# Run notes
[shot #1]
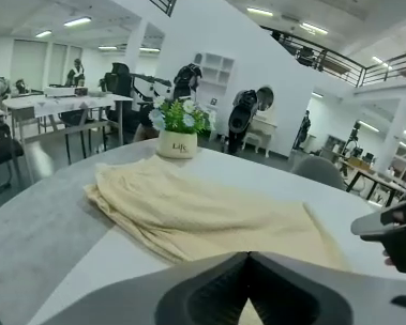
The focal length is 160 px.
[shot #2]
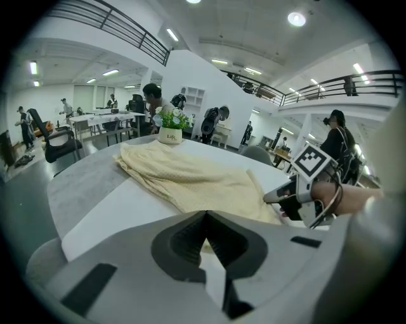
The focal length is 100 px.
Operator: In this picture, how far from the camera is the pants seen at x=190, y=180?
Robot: around 0.24 meters
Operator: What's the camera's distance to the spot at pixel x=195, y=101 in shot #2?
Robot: around 3.42 meters
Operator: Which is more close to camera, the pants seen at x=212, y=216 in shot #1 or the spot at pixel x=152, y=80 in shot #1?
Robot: the pants seen at x=212, y=216 in shot #1
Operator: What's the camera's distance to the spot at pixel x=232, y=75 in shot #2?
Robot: around 4.25 meters
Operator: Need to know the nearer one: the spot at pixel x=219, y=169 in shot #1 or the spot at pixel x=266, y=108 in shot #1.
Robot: the spot at pixel x=219, y=169 in shot #1
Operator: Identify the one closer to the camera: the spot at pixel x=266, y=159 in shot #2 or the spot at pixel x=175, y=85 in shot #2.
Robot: the spot at pixel x=266, y=159 in shot #2
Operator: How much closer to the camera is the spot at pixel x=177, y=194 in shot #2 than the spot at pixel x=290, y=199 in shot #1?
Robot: 0.21 meters
